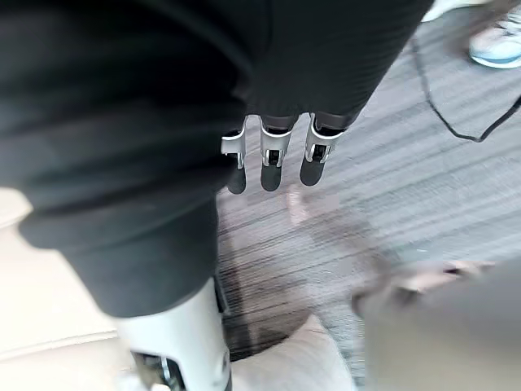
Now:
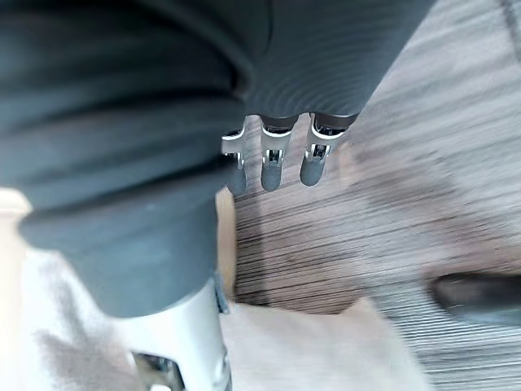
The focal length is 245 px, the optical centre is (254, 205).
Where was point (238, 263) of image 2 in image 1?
hidden
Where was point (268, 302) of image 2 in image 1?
[244, 324]
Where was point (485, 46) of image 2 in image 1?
[393, 103]
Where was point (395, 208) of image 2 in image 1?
[330, 243]
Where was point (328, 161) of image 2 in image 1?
[280, 203]
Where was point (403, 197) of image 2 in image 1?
[335, 234]
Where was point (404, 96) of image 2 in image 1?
[334, 146]
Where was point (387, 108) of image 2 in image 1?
hidden
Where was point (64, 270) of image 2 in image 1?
hidden
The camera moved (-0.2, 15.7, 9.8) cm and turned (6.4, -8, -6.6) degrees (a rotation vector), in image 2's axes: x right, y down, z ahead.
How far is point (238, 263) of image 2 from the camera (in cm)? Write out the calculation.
Same point in image 1: hidden, so can't triangulate
Depth ~ 47.0 cm
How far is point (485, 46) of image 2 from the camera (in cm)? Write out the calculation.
Same point in image 1: (393, 103)
Lens distortion: too large to triangulate
Depth ~ 42.8 cm
